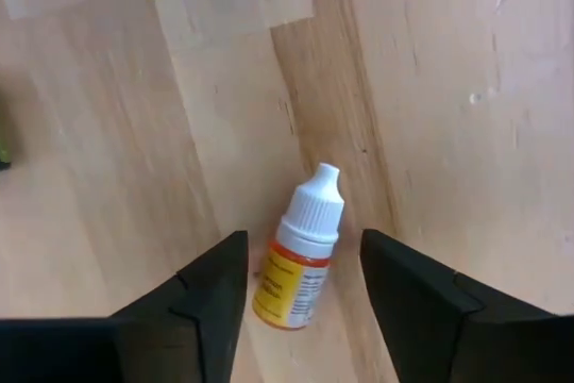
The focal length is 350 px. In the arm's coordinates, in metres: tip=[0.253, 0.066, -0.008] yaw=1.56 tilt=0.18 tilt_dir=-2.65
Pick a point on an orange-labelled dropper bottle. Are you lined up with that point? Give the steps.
Orange-labelled dropper bottle: at (301, 252)
Spot straight below the gripper: (312, 247)
Error right in the picture ≈ -0.003 m
Error up in the picture ≈ 0.003 m
Picture right, in the arm's axes = (cos(yaw), sin(yaw)) = (cos(1.56), sin(1.56)) = (0.011, 1.000)
Picture up, in the arm's axes = (-sin(yaw), cos(yaw)) = (-1.000, 0.011)
Move = error right × picture right + error up × picture up = -0.003 × (0.011, 1.000) + 0.003 × (-1.000, 0.011) = (-0.003, -0.003) m
New position = tip + move = (0.253, 0.066) + (-0.003, -0.003) = (0.250, 0.063) m
Distance to move = √((-0.003)² + (-0.003)²) = 0.004 m
Lined up (within 0.02 m)? 0.004 < 0.02, so yes
